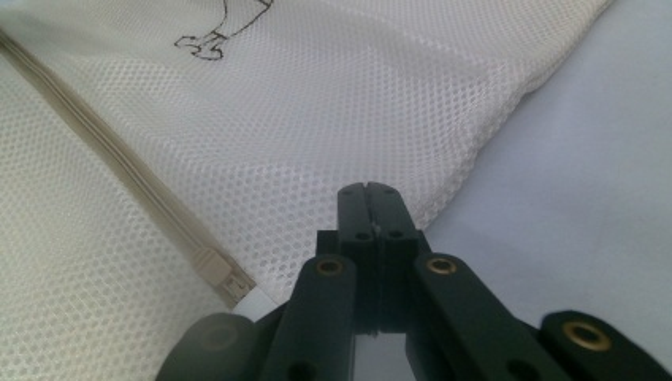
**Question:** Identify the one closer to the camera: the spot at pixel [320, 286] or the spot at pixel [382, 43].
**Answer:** The spot at pixel [320, 286].

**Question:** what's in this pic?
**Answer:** It's a wrist-camera style view of black gripper fingers in front of white mesh fabric with a zipper, lying on a plain pale surface.

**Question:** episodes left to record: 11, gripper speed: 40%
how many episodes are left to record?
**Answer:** There are 11 episodes left to record.

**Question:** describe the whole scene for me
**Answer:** White mesh fabric with a beige zipper lies across a plain, pale bluish surface. Part of a dark line drawing shows on the mesh near the top edge. Black gripper fingers with brass-coloured rings at the joints come in from the bottom, held together at the tips.

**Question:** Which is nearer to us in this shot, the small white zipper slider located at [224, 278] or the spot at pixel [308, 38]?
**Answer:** The small white zipper slider located at [224, 278].

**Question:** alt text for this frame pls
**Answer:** A black gripper hovers over a white mesh fabric item with a beige zipper.

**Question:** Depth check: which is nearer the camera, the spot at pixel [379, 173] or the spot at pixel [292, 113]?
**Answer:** The spot at pixel [379, 173].

